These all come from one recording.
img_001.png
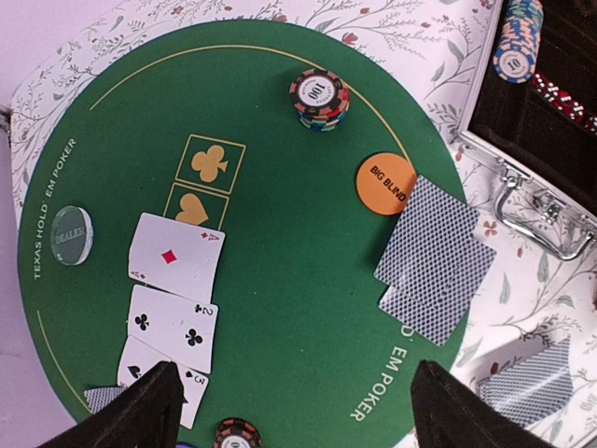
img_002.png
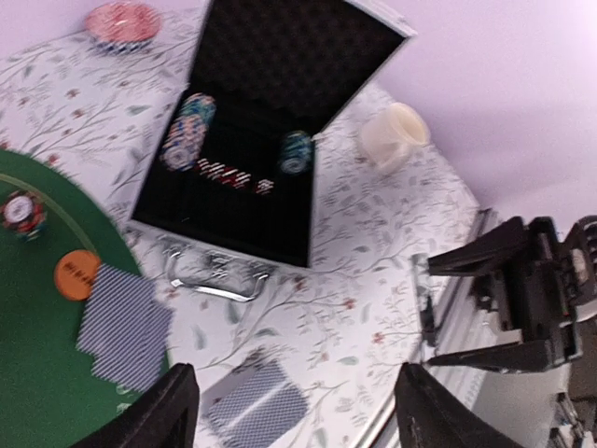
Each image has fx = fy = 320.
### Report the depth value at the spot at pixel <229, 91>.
39.2 centimeters

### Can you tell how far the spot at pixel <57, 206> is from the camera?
26.9 centimeters

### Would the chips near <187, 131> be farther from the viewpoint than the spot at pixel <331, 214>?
no

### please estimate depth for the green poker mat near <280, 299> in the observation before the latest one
24.1 centimeters

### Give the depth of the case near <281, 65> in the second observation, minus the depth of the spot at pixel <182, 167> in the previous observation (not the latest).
8.7 centimeters

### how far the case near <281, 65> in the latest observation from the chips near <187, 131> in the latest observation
13.5 centimeters

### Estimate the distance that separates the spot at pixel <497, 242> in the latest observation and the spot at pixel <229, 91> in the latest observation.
35.8 centimeters

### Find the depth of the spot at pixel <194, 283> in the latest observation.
31.2 centimeters

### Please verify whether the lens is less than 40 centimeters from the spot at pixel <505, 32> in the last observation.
no

